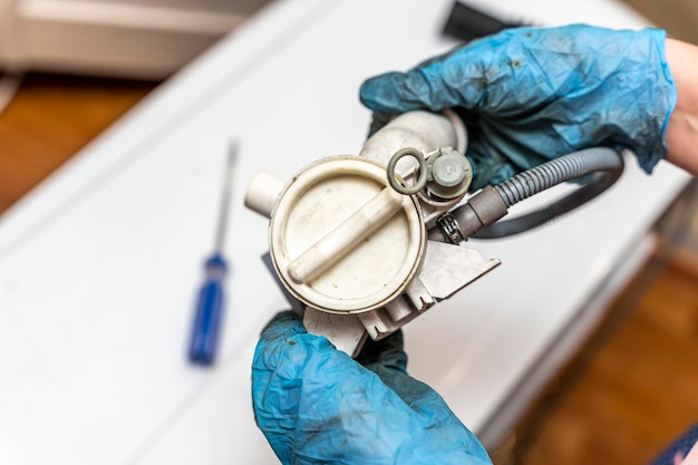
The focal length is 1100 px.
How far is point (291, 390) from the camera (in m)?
0.556
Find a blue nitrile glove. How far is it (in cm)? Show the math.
Position in the image: (541, 96)
Edges: (360, 98), (675, 91)
Size in the image = √((675 - 360)² + (98 - 91)²) = 315 px
Real size ≈ 17.9 cm
Depth = focal length × real size / size in the image = 1100 × 17.9 / 315 = 62.5 cm
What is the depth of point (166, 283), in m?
0.719
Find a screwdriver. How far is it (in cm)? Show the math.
Position in the image: (213, 282)
Edges: (200, 362), (235, 142)
Size in the image = √((235 - 200)² + (362 - 142)²) = 223 px
Real size ≈ 14.3 cm
Depth = focal length × real size / size in the image = 1100 × 14.3 / 223 = 70.5 cm
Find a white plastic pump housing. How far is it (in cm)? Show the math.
Position in the image: (364, 236)
Edges: (332, 341), (399, 116)
Size in the image = √((399 - 332)² + (341 - 116)²) = 235 px
Real size ≈ 11.6 cm
Depth = focal length × real size / size in the image = 1100 × 11.6 / 235 = 54.3 cm
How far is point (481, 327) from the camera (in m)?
0.715
